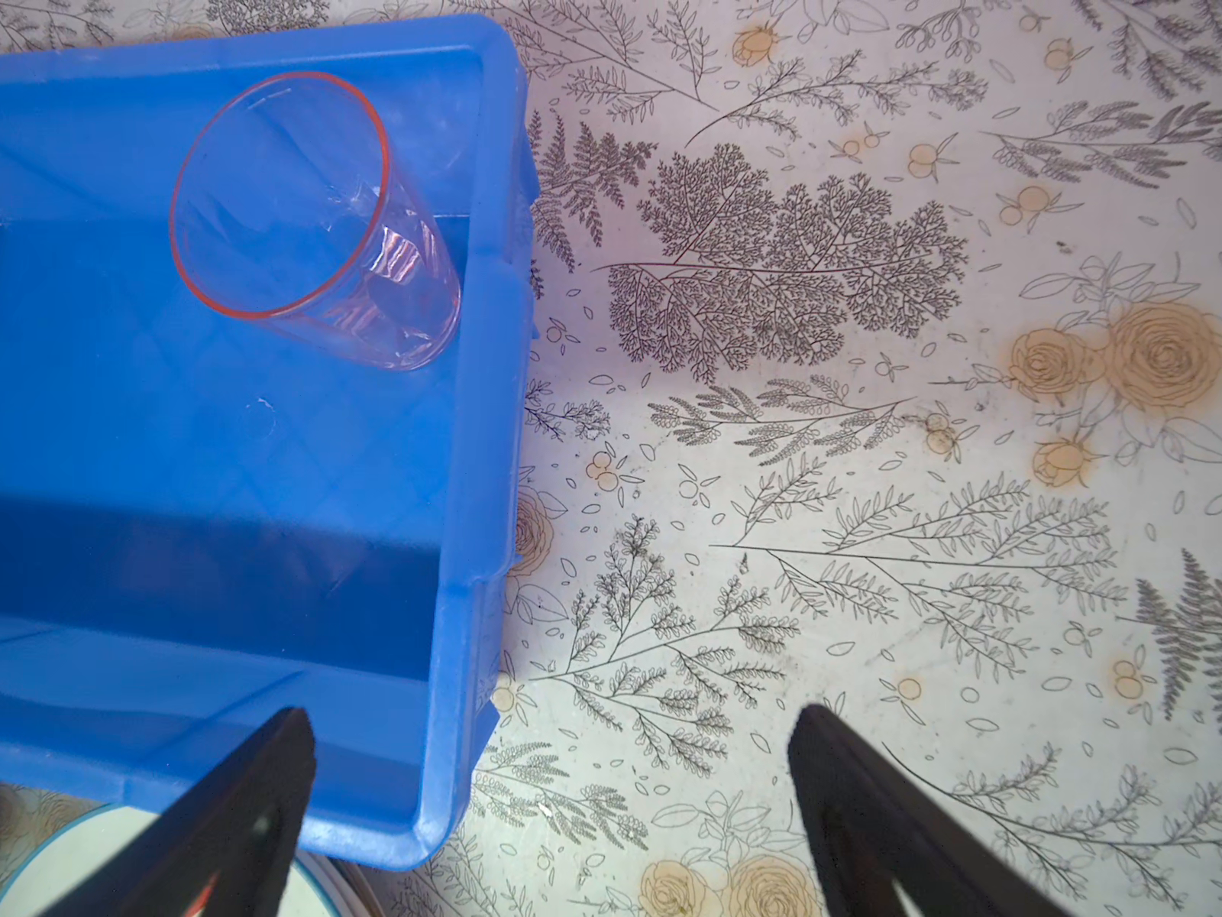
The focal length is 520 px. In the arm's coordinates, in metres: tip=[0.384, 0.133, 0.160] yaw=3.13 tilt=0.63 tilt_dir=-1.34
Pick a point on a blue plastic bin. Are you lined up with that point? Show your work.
Blue plastic bin: at (477, 398)
Where the gripper would land, going straight down: (601, 612)
Error right in the picture: about -0.029 m
Error up in the picture: about 0.072 m
Picture right, in the arm's axes = (cos(yaw), sin(yaw)) = (cos(3.13), sin(3.13)) = (-1.000, 0.012)
Picture up, in the arm's axes = (-sin(yaw), cos(yaw)) = (-0.012, -1.000)
Move = error right * picture right + error up * picture up = -0.029 * (-1.000, 0.012) + 0.072 * (-0.012, -1.000) = (0.028, -0.072) m
Target = tip + move = (0.384, 0.133) + (0.028, -0.072) = (0.412, 0.061) m
Distance to move = sqrt(0.028^2 + (-0.072)^2) = 0.077 m
Lined up (within 0.02 m)? 0.077 >= 0.02, so no
